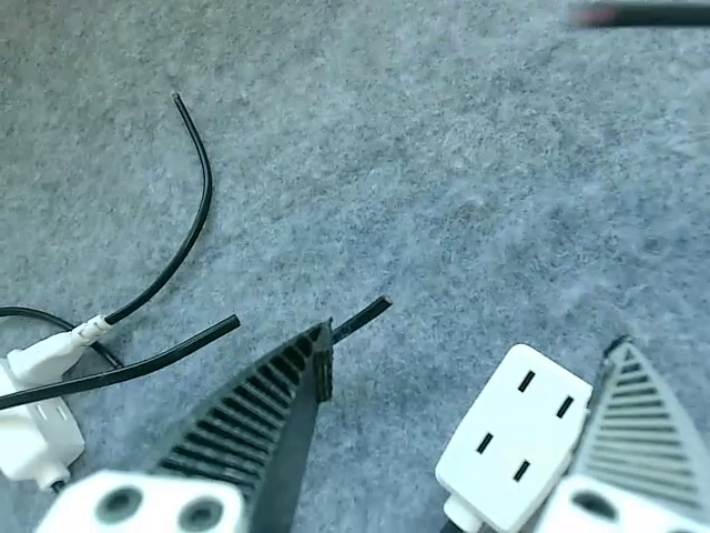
1. What's the depth of the plugs at [39, 429] in this frame?
Approximately 18.5 centimeters
2. in the picture how much farther away the white outlet block at [510, 438] is than the surface at [292, 423]
Approximately 4.4 centimeters
3. Let me know the depth of the surface at [212, 66].
Approximately 24.4 centimeters
